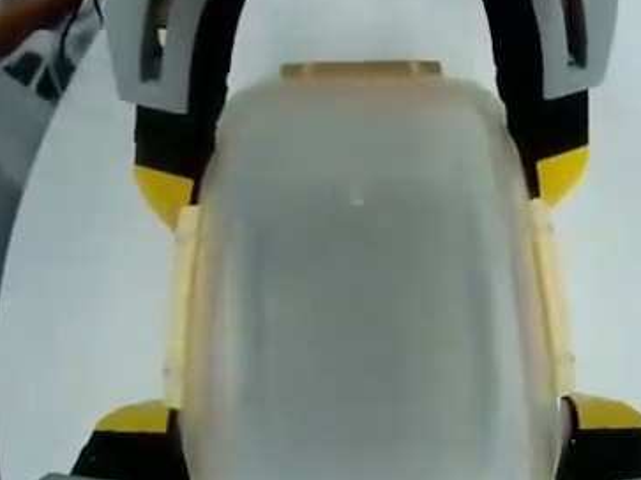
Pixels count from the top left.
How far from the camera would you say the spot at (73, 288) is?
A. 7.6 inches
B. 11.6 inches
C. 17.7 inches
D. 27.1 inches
A

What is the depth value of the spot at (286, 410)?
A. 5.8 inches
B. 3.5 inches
A

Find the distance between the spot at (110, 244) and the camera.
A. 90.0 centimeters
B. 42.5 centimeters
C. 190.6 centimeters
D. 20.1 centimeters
D

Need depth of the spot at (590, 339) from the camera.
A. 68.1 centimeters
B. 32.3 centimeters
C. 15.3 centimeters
C

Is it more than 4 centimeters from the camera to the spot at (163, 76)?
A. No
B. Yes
B

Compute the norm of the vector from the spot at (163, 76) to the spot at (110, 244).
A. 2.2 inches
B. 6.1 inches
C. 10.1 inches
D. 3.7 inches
B

